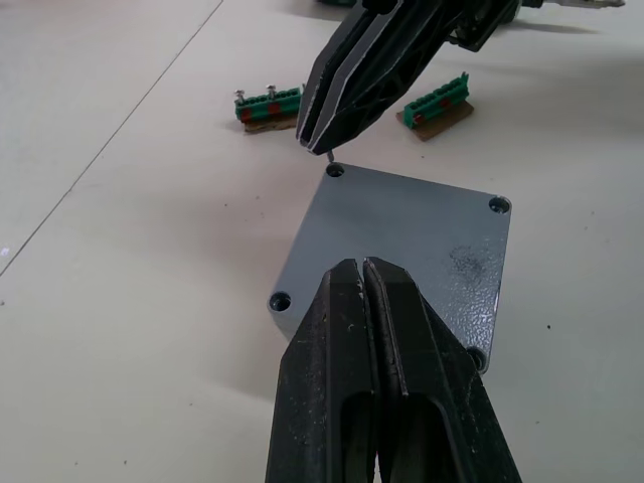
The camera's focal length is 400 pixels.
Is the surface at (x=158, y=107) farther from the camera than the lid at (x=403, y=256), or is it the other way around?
The surface at (x=158, y=107) is the more distant one.
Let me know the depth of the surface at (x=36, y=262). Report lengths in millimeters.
236 millimeters or so.
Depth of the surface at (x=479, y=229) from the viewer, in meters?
About 0.149 meters from the camera.
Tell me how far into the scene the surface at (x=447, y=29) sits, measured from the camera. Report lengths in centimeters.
13.2 centimeters.
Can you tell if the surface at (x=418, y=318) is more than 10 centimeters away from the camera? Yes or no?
no
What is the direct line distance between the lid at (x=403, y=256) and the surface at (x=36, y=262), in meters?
0.223 meters or so.
